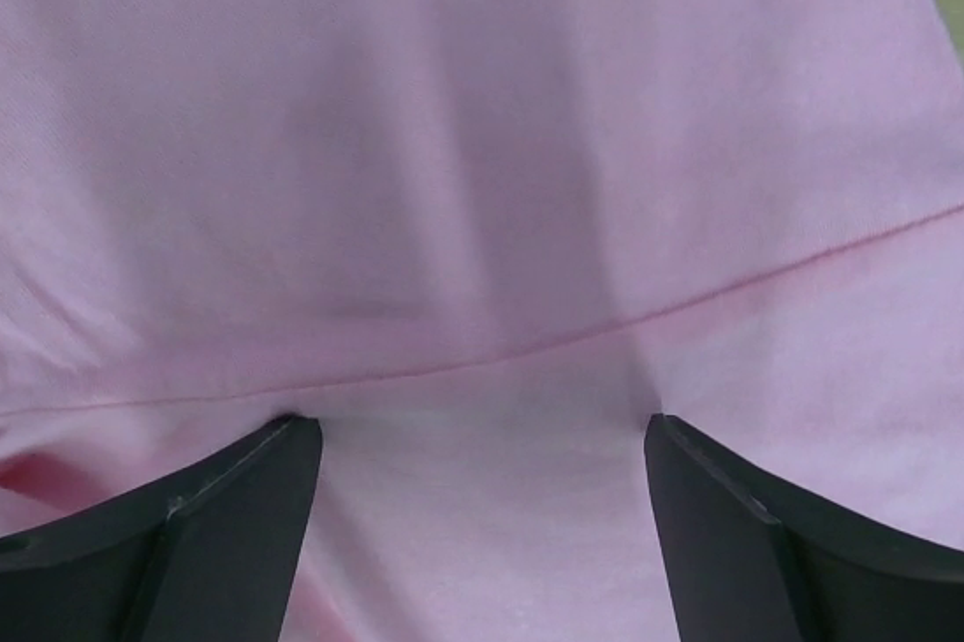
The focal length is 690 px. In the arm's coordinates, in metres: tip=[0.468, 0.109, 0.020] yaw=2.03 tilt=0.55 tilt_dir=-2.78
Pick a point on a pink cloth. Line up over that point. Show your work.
Pink cloth: pixel (472, 197)
Spot straight below the gripper: (474, 422)
Offset right in the picture ≈ -0.001 m
Offset up in the picture ≈ 0.050 m
Picture right, in the arm's axes = (cos(yaw), sin(yaw)) = (cos(2.03), sin(2.03)) = (-0.443, 0.896)
Picture up, in the arm's axes = (-sin(yaw), cos(yaw)) = (-0.896, -0.443)
Move = offset right × picture right + offset up × picture up = -0.001 × (-0.443, 0.896) + 0.050 × (-0.896, -0.443) = (-0.044, -0.023) m
New position = tip + move = (0.468, 0.109) + (-0.044, -0.023) = (0.424, 0.086) m
Distance to move = √((-0.044)² + (-0.023)²) = 0.050 m
Lined up before moving (within 0.02 m)? 0.050 ≥ 0.02, so no
